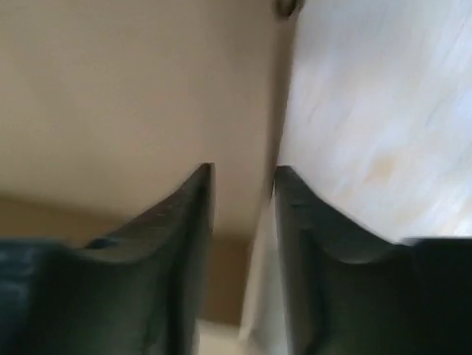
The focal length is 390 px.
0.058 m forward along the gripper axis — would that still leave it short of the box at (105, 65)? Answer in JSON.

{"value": true}

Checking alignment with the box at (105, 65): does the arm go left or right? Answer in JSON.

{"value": "left"}

